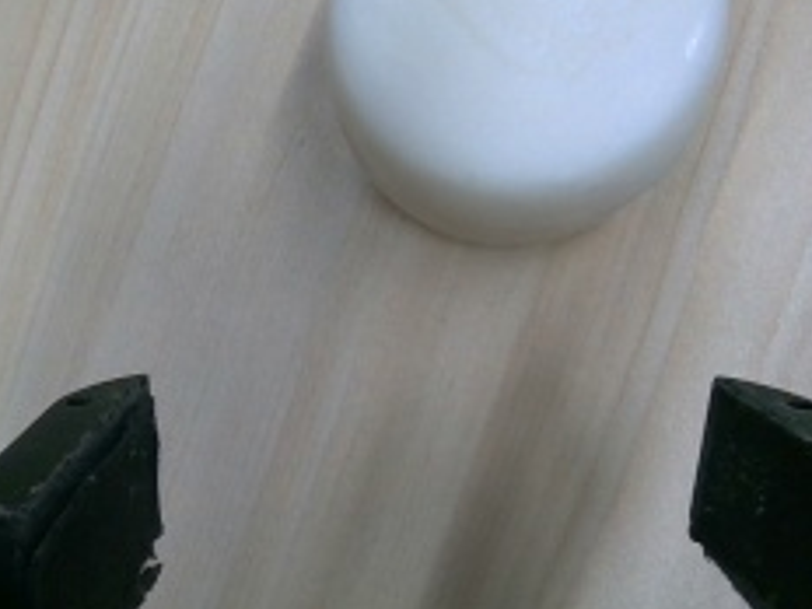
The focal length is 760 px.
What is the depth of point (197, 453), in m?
0.157
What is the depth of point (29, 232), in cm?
16.4
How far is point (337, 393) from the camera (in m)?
0.154
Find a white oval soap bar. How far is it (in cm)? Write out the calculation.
Location: (526, 64)
Edge pixels: (337, 99), (708, 99)
Span in pixels = 708 - 337 = 371 px
Real span ~ 5.8 cm
Distance from the camera = focal length * real span / span in pixels = 760 * 5.8 / 371 = 11.9 cm
